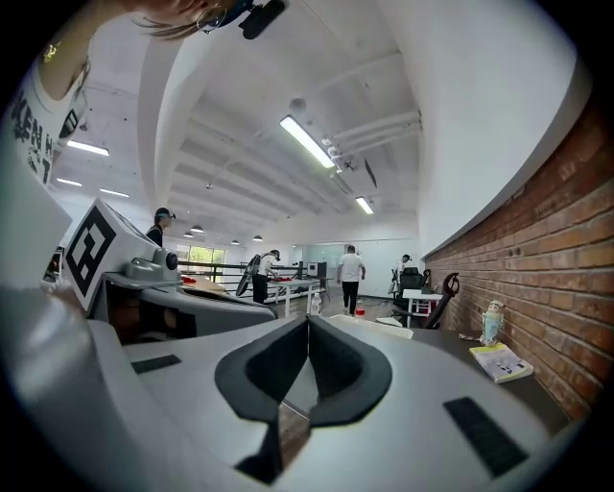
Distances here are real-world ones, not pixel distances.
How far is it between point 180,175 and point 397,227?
23.816 ft

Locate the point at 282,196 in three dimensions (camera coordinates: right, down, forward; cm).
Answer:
(-92.4, -167.2, 482.7)

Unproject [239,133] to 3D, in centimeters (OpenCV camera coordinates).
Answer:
(-131.2, -209.8, 216.9)

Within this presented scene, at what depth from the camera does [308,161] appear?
3.08m

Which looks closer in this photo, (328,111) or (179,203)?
(328,111)

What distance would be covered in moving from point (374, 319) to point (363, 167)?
3049 mm

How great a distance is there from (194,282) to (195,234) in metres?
4.95

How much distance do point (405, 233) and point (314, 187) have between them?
11.200ft

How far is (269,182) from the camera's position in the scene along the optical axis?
4270mm

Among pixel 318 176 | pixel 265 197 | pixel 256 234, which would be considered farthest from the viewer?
pixel 256 234

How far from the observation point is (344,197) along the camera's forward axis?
15.714 feet

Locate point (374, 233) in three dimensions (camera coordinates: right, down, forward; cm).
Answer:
(241.6, -43.7, 507.7)

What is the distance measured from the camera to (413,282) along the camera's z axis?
2836 mm

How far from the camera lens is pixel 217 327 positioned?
3.07 inches

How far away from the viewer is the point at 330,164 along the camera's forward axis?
2359 mm

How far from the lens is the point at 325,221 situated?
6258mm

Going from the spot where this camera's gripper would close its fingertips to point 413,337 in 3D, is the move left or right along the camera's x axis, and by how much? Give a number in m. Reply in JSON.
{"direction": "right", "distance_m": 0.582}

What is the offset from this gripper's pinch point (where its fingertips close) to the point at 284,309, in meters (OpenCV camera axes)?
(-0.624, 1.602, 3.369)

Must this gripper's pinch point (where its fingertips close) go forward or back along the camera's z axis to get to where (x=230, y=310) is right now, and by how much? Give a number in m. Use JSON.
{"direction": "back", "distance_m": 0.021}

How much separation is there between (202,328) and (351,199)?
527.4cm

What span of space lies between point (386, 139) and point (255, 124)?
2.10m

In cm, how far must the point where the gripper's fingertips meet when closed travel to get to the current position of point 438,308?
131.8

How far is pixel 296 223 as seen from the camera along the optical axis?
691.9 cm

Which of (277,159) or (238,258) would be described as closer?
(277,159)

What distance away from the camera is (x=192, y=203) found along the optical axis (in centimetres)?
483.6

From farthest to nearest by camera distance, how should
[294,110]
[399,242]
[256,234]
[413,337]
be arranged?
[256,234] → [399,242] → [294,110] → [413,337]

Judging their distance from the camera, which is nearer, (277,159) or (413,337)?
(413,337)
